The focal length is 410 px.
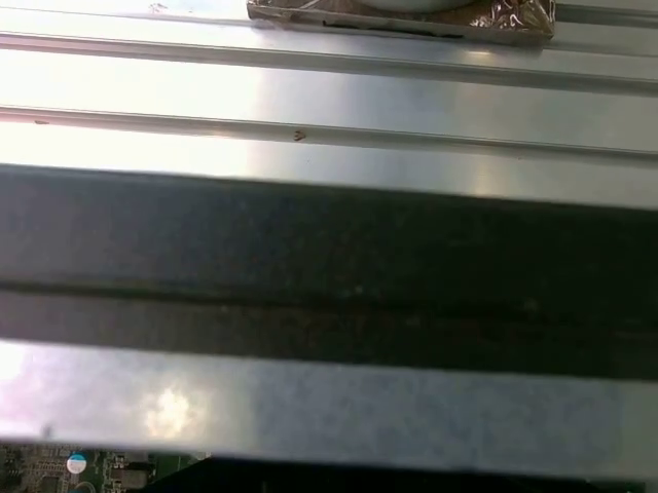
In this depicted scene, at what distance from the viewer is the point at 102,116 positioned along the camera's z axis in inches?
8.24

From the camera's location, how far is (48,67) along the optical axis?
21.0cm

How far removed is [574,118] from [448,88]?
0.069m

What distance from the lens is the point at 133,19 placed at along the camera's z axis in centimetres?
21.5

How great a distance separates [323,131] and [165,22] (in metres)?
0.103

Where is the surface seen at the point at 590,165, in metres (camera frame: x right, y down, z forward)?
(0.139, -0.045, 0.213)

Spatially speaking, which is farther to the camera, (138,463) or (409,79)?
(409,79)

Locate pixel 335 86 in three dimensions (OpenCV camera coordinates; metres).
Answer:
(0.005, -0.086, 0.213)

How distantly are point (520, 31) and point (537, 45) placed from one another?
1.8 centimetres

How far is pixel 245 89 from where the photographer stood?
212 mm

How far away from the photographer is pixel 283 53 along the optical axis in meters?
0.214

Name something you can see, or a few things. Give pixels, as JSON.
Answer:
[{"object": "case wall", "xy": [329, 267]}]

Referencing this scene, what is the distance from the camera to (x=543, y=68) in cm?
21.6

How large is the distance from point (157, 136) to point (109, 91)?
3.4 cm

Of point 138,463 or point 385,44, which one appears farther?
point 385,44

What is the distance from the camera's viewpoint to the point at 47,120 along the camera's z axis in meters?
0.210

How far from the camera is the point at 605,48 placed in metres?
0.219

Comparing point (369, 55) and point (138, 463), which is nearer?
point (138, 463)
